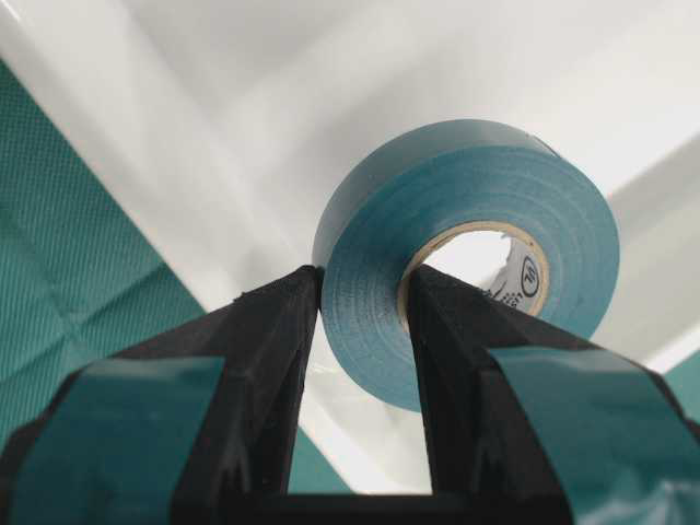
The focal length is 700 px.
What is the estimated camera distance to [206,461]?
7.1cm

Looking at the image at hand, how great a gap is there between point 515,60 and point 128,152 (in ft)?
0.40

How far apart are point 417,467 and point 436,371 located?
3.44 inches

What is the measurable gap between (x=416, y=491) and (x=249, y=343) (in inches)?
4.92

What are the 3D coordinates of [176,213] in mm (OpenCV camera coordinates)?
(-41, -11, 176)

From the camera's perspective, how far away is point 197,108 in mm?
200

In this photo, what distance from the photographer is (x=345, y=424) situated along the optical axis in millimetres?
200

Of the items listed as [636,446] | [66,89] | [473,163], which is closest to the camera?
[636,446]

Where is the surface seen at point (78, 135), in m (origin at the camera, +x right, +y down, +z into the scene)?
(-0.061, -0.029, 0.164)

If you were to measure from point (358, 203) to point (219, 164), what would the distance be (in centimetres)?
7.5

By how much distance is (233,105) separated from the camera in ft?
0.66

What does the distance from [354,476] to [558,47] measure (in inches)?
5.72

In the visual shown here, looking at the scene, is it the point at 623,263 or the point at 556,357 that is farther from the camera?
the point at 623,263

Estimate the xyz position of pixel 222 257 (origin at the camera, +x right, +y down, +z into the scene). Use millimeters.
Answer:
(-31, 0, 187)

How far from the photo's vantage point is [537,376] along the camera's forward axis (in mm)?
84

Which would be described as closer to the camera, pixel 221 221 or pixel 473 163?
pixel 473 163

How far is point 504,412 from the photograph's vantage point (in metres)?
0.08

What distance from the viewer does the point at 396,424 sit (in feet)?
0.74

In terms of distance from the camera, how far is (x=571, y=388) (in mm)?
81

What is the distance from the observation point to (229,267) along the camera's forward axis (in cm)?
18.7

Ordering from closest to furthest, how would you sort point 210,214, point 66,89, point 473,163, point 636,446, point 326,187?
point 636,446 < point 473,163 < point 66,89 < point 210,214 < point 326,187

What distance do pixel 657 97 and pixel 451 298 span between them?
149mm

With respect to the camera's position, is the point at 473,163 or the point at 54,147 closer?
the point at 473,163
